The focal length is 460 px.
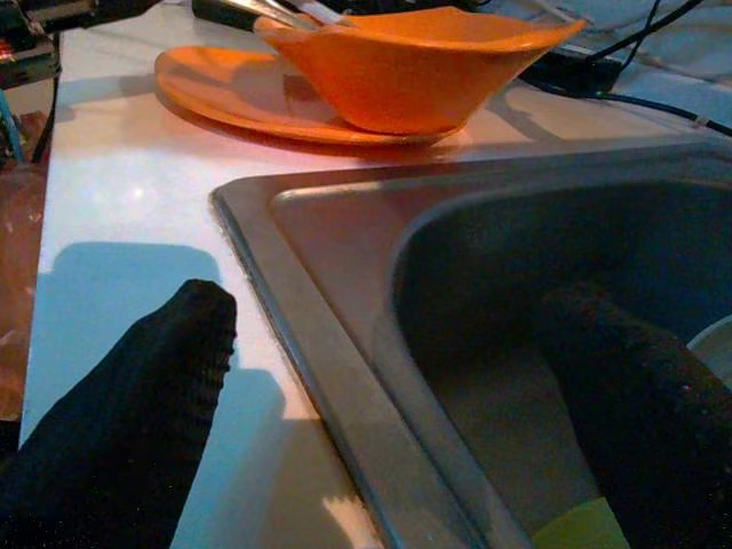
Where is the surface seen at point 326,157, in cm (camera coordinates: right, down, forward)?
(-2.1, -6.3, 27.3)

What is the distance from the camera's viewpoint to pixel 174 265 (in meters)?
0.18

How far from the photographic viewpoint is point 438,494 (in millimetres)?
107

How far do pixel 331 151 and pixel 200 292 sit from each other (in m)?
0.20

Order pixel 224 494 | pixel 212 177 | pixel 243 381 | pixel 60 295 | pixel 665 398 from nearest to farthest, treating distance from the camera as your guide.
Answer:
pixel 665 398, pixel 224 494, pixel 243 381, pixel 60 295, pixel 212 177

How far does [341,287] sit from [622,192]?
0.26 metres

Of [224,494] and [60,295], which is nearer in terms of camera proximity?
[224,494]

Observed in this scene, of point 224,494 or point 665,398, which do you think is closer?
point 665,398

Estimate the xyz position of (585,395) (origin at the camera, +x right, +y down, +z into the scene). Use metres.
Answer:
(0.040, 0.024, 0.083)

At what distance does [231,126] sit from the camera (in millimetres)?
303

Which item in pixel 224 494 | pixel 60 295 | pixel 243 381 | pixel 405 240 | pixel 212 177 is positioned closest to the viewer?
pixel 224 494

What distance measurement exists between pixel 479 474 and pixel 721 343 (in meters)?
0.32

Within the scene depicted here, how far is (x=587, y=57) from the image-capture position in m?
0.51

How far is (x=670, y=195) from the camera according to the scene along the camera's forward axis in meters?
0.34

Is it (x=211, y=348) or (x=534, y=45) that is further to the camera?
(x=534, y=45)

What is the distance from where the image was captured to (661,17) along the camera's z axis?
0.47m

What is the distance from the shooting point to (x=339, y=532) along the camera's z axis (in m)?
0.10

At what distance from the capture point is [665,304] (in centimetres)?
38.0

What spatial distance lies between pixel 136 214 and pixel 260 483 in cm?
14.4

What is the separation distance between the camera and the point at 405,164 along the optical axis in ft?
0.93

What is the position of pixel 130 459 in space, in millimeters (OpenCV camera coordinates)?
(-30, 26, 60)

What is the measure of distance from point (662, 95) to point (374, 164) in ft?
1.27

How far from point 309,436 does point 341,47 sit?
0.19m
